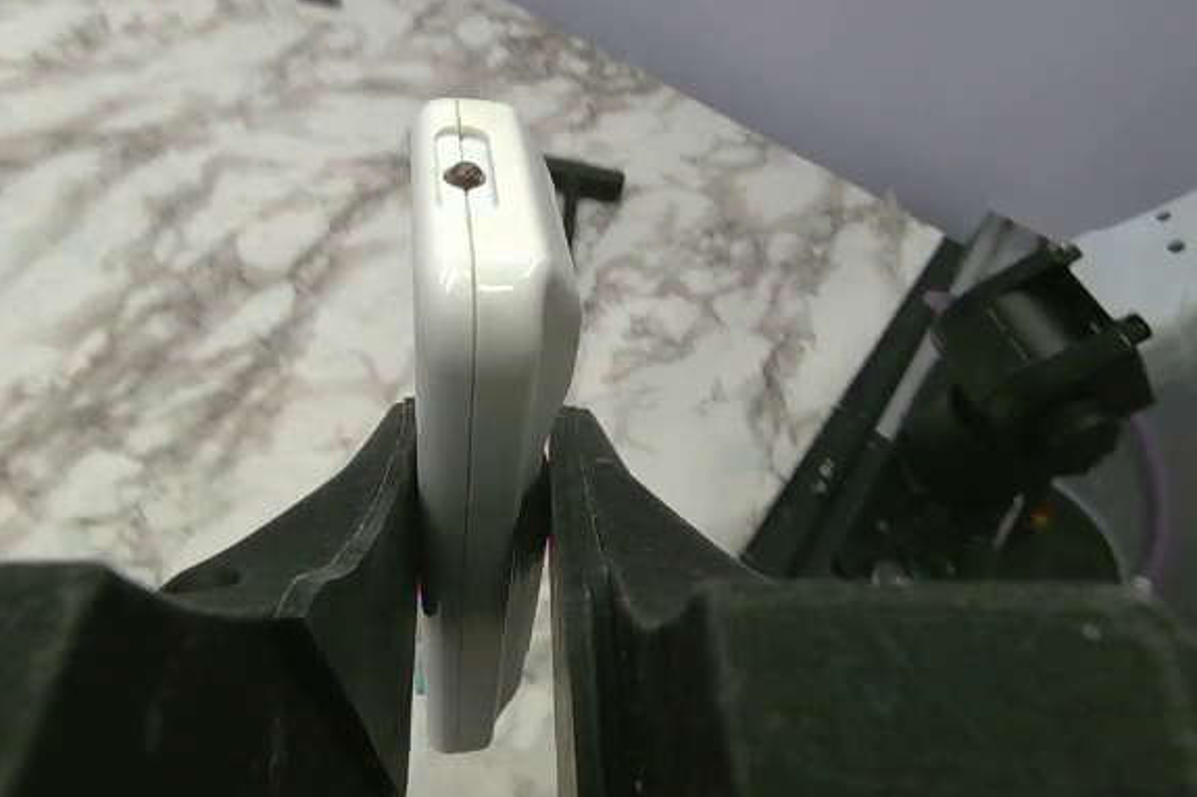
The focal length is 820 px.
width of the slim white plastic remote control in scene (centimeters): 1.6
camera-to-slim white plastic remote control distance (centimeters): 8.6
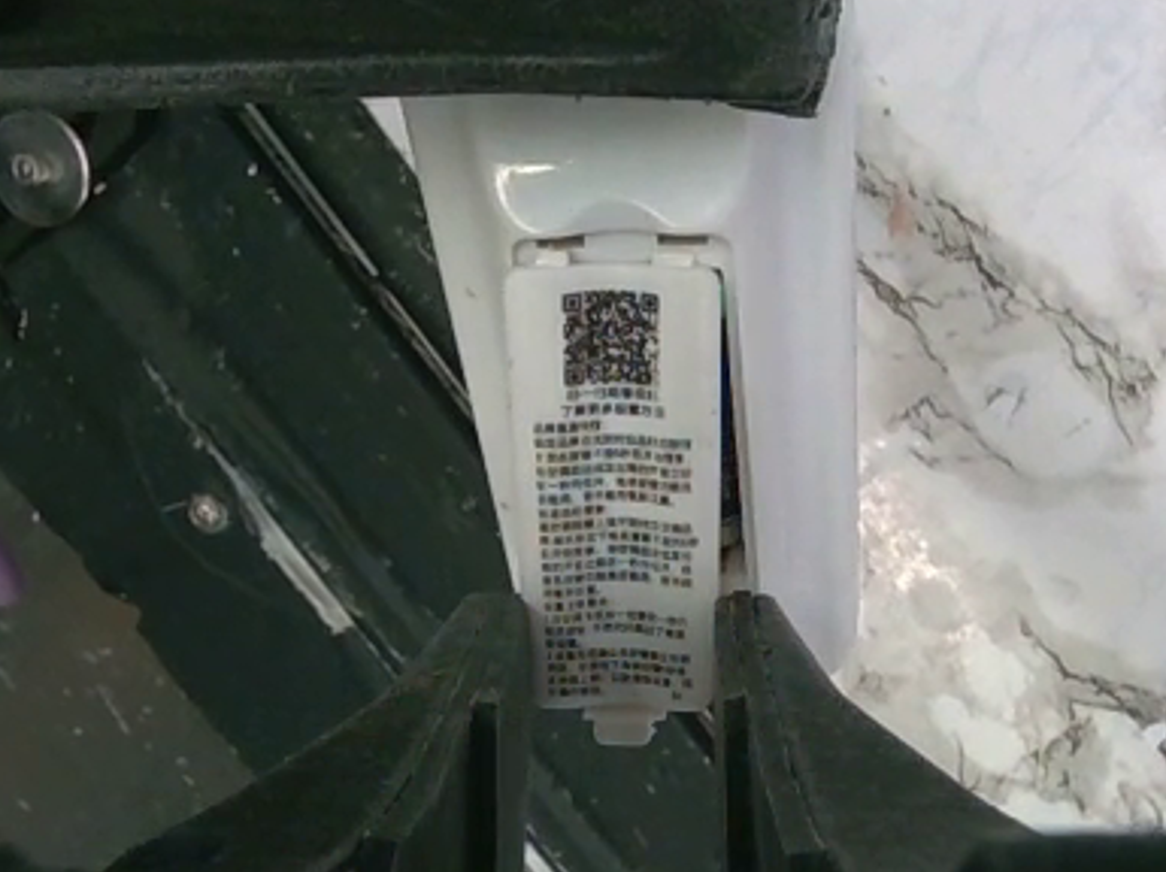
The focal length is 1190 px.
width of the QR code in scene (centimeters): 1.0
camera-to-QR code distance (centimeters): 13.1
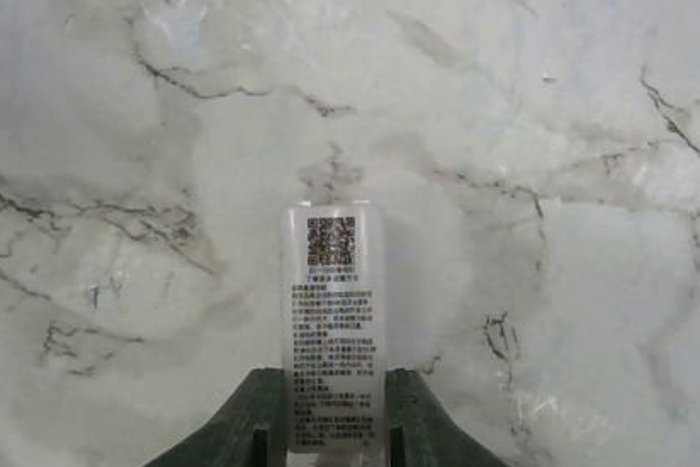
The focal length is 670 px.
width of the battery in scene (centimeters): 2.2
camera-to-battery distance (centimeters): 14.2
